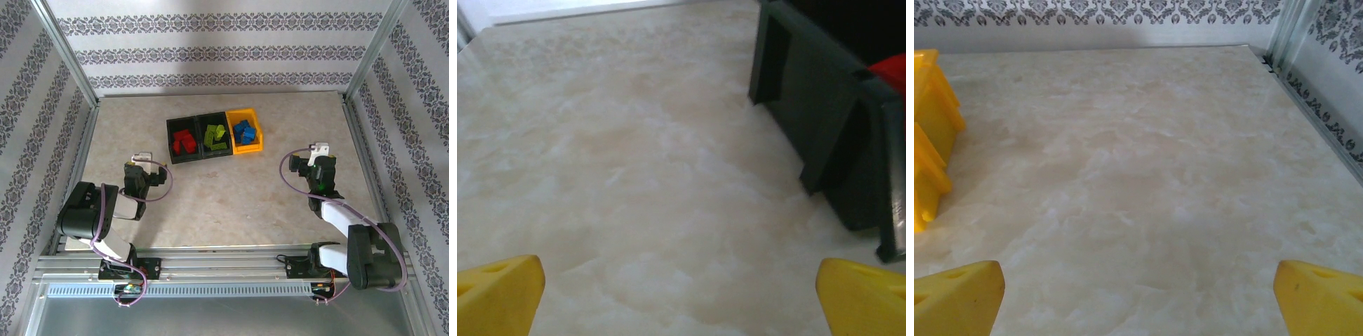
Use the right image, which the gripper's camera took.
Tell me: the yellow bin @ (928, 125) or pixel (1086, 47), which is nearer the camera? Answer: the yellow bin @ (928, 125)
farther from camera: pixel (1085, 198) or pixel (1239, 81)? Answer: pixel (1239, 81)
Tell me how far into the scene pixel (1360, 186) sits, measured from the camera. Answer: around 10.7 inches
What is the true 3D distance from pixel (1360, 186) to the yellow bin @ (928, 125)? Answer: around 16.2 inches
